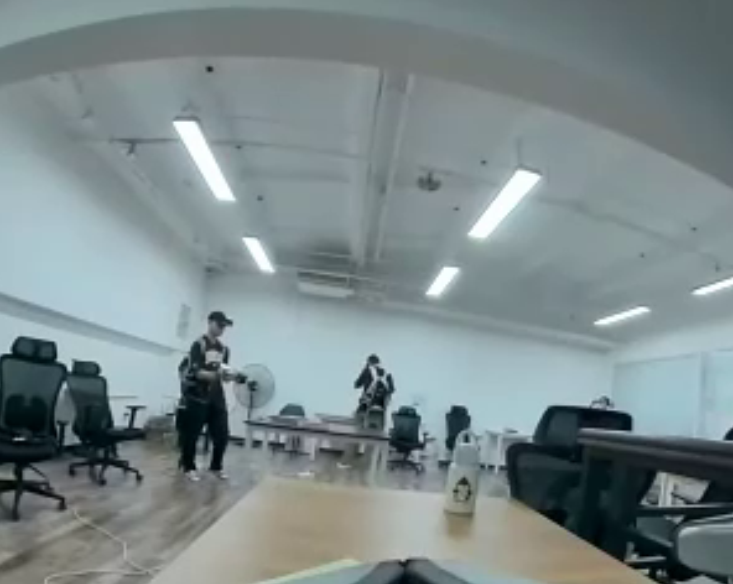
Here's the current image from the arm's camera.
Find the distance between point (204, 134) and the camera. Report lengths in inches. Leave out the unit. 114.5
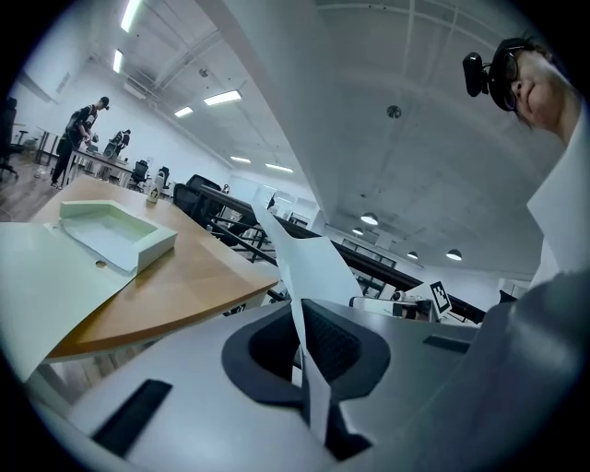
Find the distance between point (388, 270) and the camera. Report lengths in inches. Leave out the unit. 22.9
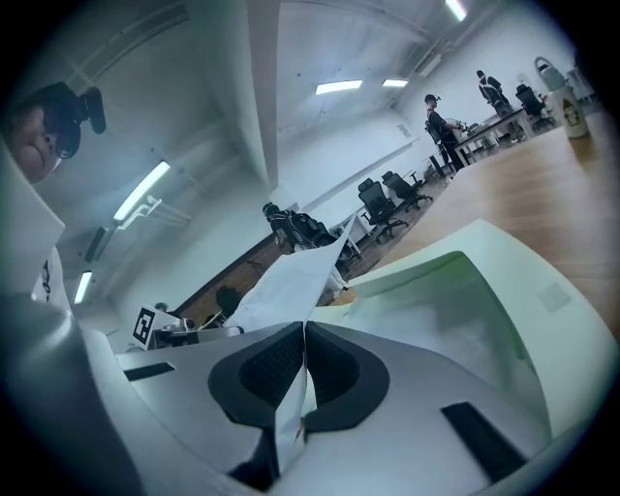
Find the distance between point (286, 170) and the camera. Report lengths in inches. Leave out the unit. 116.7
